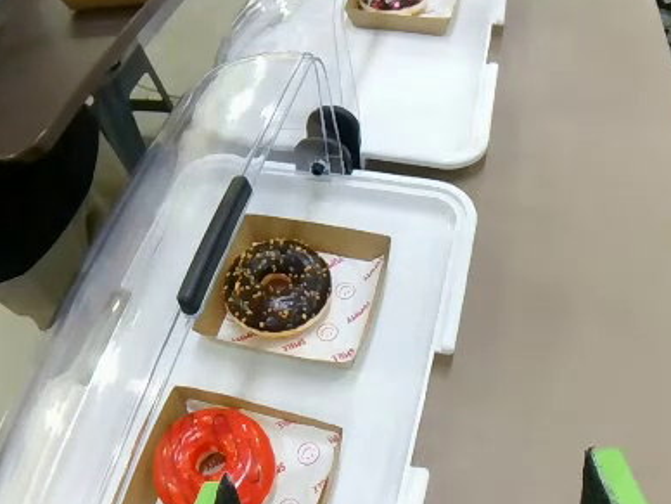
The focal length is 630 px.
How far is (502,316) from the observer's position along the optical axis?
529mm

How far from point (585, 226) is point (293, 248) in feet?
0.93

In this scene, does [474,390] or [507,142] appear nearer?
[474,390]

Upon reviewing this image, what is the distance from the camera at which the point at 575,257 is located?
1.839 feet

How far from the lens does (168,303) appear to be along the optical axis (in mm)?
357

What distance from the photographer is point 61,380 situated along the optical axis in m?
0.34

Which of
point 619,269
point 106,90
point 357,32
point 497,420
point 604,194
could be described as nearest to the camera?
point 497,420

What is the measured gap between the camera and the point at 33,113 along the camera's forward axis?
509mm

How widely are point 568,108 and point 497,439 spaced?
1.349 feet

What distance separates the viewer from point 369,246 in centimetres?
56.3

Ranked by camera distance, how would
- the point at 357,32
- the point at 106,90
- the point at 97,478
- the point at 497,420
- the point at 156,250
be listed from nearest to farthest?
1. the point at 97,478
2. the point at 156,250
3. the point at 497,420
4. the point at 357,32
5. the point at 106,90

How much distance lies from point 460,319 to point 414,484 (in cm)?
16.0

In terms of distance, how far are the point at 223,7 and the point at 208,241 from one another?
8.056 ft

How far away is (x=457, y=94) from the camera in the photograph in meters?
0.70

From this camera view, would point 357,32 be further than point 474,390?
Yes

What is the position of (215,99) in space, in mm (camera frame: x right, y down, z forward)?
(-92, -117, 465)

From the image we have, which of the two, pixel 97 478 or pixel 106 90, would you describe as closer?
pixel 97 478

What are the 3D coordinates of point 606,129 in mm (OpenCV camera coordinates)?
(307, -144, 663)

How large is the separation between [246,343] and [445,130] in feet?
1.05

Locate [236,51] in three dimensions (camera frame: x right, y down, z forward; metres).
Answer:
(-0.087, -0.176, 0.527)

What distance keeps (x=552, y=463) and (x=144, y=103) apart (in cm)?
185.6

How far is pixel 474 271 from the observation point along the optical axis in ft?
1.84

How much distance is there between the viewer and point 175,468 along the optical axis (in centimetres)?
43.4
